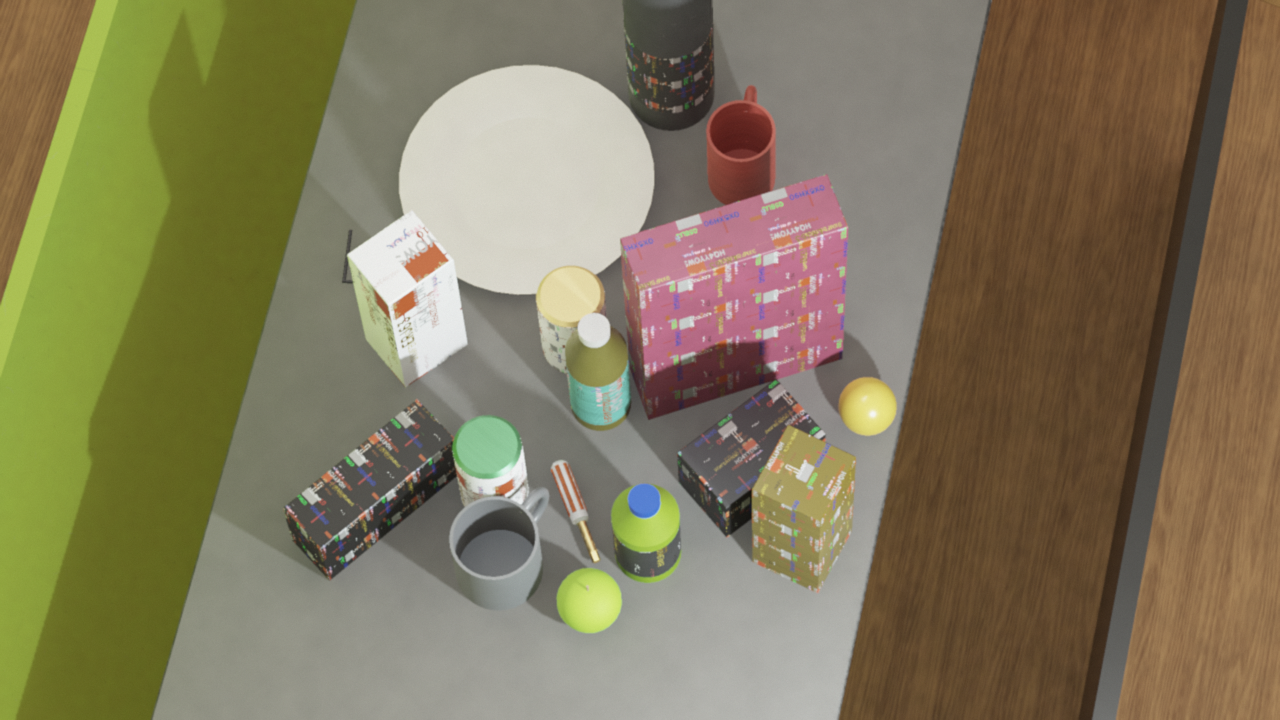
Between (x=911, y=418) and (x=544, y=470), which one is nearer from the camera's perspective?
(x=544, y=470)

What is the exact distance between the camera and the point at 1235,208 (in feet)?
15.991

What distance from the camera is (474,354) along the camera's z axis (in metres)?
3.975

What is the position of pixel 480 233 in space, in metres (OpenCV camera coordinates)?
(-0.160, -0.127, 4.024)

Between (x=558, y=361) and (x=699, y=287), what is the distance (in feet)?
0.931

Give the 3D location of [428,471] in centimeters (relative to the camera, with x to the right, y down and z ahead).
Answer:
(-20.4, 10.7, 385.7)

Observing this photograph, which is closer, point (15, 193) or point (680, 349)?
point (680, 349)

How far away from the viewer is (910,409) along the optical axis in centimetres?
477.9

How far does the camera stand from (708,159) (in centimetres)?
398.6

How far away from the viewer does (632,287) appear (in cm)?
371.2

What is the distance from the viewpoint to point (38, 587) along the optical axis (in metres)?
3.901

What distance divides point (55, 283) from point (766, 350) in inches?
26.98

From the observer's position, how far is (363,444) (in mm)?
3845

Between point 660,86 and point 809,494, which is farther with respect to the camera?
point 660,86

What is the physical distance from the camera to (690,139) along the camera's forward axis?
406.4 cm

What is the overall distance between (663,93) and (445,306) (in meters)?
0.325

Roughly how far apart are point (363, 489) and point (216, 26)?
0.620m
